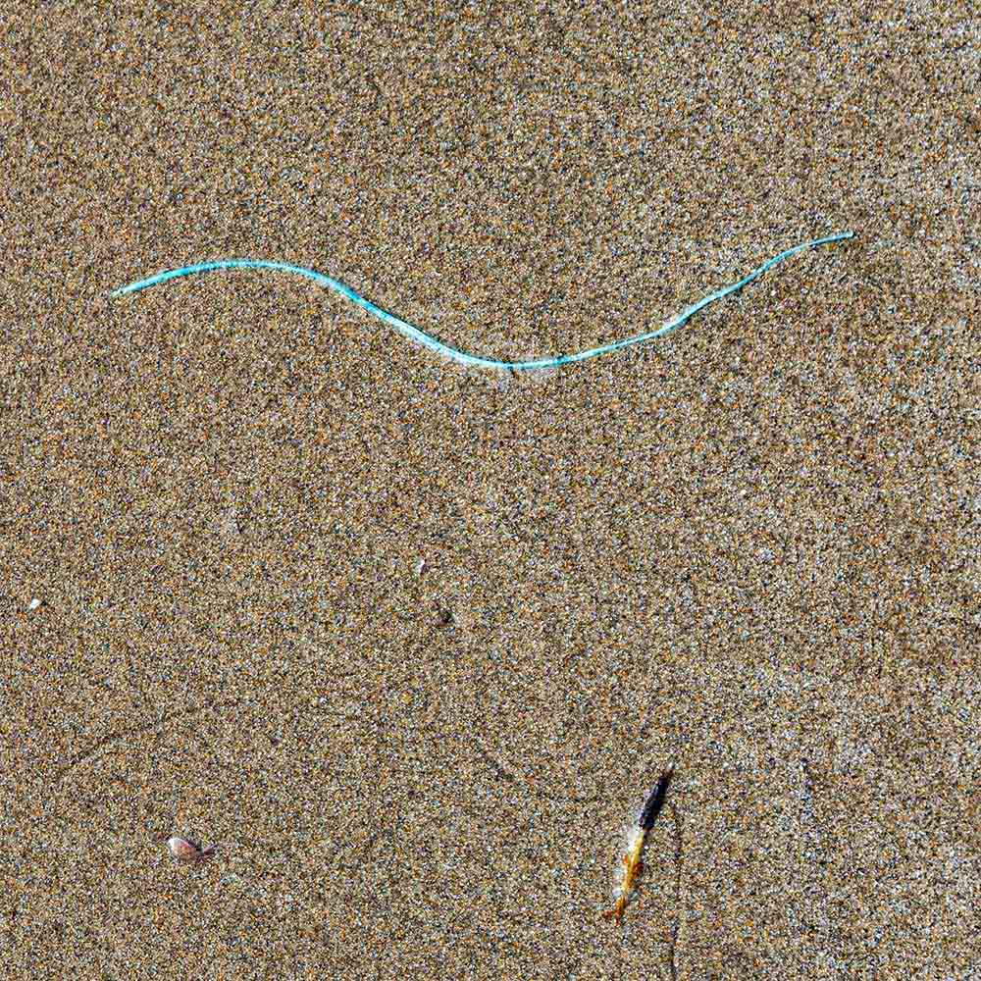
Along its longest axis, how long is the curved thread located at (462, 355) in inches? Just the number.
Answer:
7.9
